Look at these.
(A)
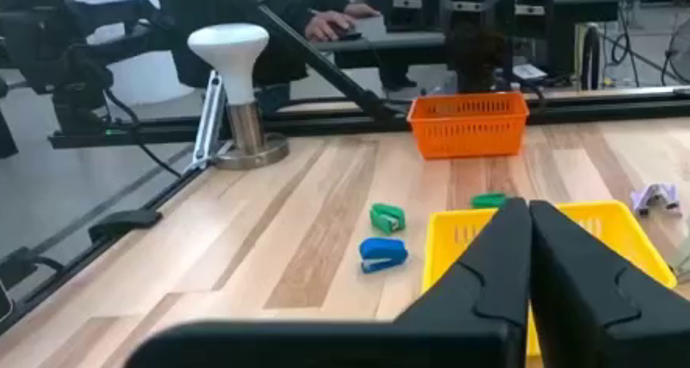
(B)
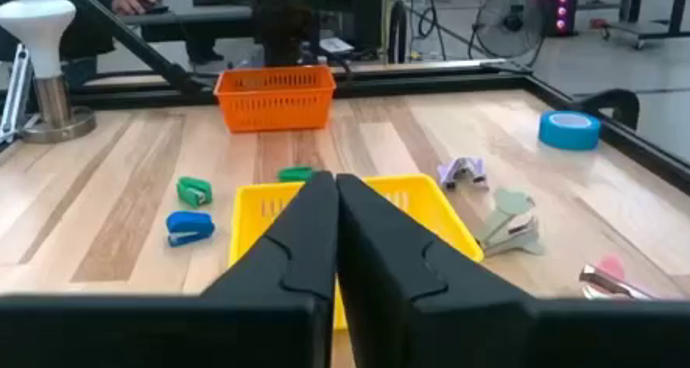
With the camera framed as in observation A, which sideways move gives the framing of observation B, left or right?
right
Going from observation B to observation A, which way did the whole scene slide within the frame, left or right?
right
